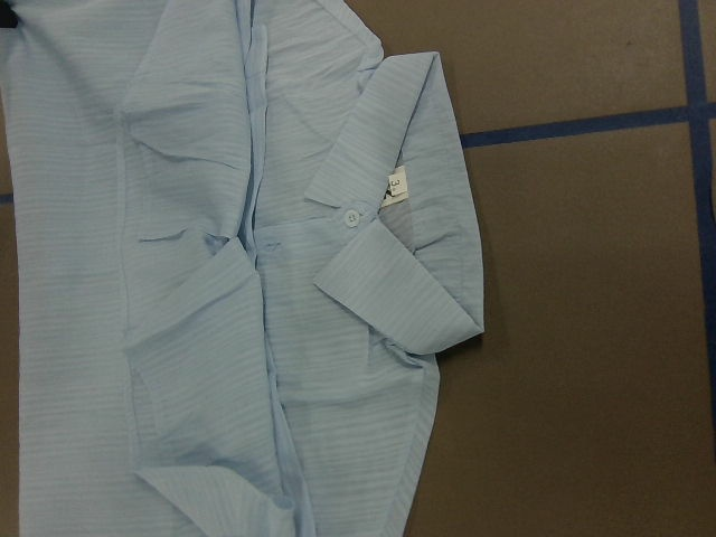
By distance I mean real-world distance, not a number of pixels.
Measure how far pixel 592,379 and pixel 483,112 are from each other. 183 millimeters.
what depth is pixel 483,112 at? 347 millimeters.
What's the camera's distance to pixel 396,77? 372 millimeters.
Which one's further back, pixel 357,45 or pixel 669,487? Pixel 357,45.
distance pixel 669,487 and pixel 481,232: 172 millimeters.
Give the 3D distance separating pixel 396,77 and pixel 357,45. 48 millimeters.
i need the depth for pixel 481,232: 331 millimeters.
